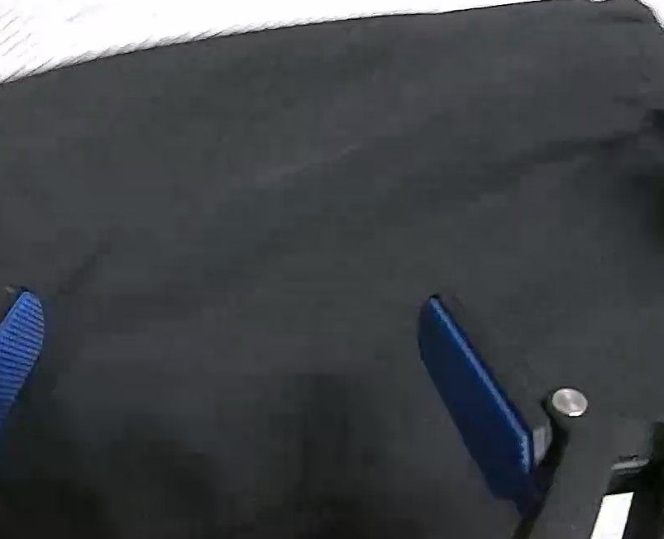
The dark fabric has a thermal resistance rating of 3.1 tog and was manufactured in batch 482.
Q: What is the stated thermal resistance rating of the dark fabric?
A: 3.1 tog
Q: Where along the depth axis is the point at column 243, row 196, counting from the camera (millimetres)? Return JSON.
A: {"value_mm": 199}
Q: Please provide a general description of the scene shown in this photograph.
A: A dark, slightly creased fabric fills most of the view, with a white textured surface visible along the upper edge. Two blue fingers extend into the lower part of the frame, one at the left edge and one towards the right. A round metallic fastener is visible beside the right-hand finger.
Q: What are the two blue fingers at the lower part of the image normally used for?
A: Gripping and holding objects
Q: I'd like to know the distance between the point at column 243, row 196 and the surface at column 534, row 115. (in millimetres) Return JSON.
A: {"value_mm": 187}
